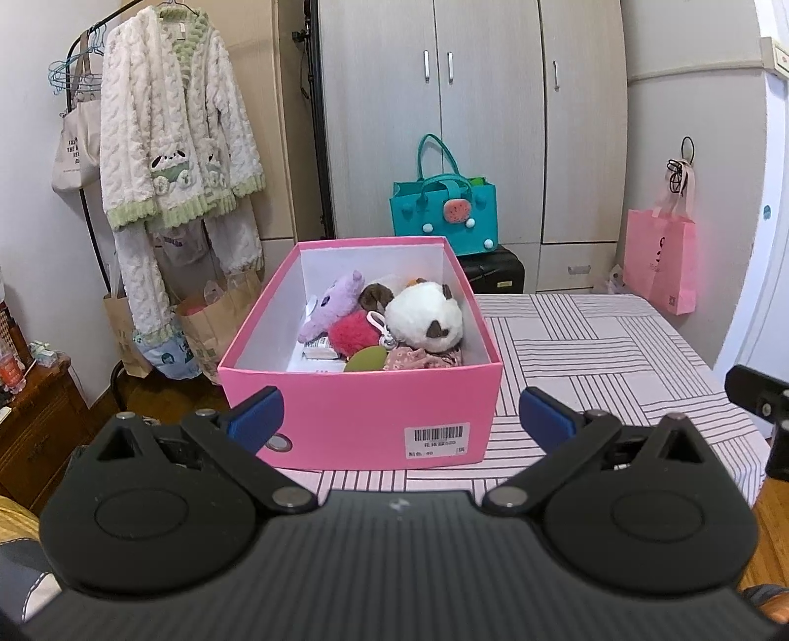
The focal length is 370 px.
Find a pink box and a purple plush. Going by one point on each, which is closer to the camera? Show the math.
Pink box: pixel (360, 409), depth ≈ 25.1 cm
Purple plush: pixel (336, 306), depth ≈ 41.7 cm
Comparison: 25.1 < 41.7
Closer: pink box
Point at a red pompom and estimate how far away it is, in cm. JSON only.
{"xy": [353, 333], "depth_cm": 40.4}
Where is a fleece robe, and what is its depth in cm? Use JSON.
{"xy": [172, 138], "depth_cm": 74.4}
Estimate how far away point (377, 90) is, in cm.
98.0
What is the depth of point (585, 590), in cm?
3.5
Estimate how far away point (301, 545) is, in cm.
4.6
